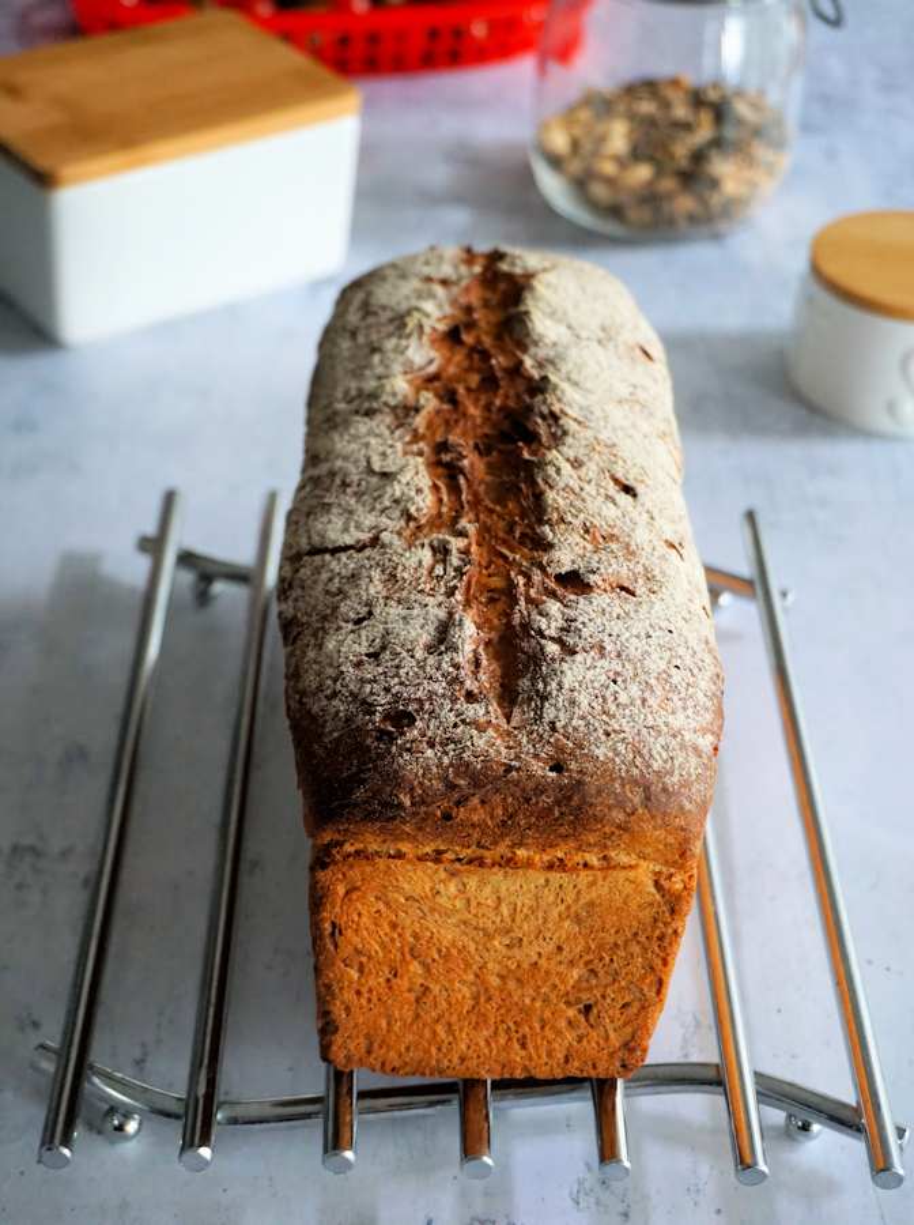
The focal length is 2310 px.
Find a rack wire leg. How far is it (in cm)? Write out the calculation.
Position in the image: (827, 886)
Opposite edges: (751, 511), (892, 1186)
Apparent size = √((892 − 751)² + (1186 − 511)²) = 690 px
Physical size ≈ 17.0 cm
Distance from the camera = focal length × physical size ÷ apparent size = 2310 × 17.0 ÷ 690 = 56.9 cm
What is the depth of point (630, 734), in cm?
52.1
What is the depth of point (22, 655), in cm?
70.5
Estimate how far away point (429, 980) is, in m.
0.533
